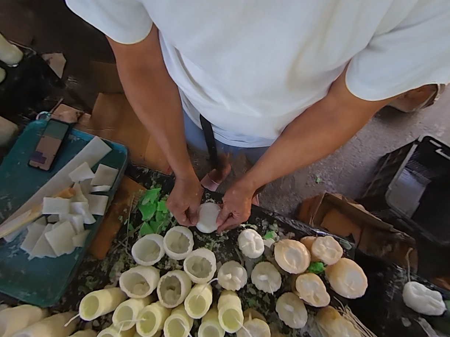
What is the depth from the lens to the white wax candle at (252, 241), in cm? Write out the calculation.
Edge pixels: (250, 228), (250, 258)
Real span across the view: about 7.9 cm
Span in pixels = 258 - 228 = 30 px
Focal length: about 210 px
Depth = focal length * real span / span in pixels = 210 * 7.9 / 30 = 55.3 cm
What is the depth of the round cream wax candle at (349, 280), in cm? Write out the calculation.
Edge pixels: (338, 260), (360, 297)
Real span across the view: about 10.7 cm
Span in pixels = sqrt((360 - 338)^2 + (297 - 260)^2) = 43 px
Depth = focal length * real span / span in pixels = 210 * 10.7 / 43 = 52.3 cm
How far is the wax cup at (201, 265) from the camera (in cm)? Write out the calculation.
Edge pixels: (199, 248), (199, 283)
Real span across the view: about 9.1 cm
Span in pixels = 283 - 248 = 35 px
Depth = focal length * real span / span in pixels = 210 * 9.1 / 35 = 54.6 cm
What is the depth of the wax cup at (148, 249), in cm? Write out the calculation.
Edge pixels: (131, 250), (164, 250)
Real span across the view: about 8.7 cm
Span in pixels = 164 - 131 = 33 px
Depth = focal length * real span / span in pixels = 210 * 8.7 / 33 = 55.4 cm
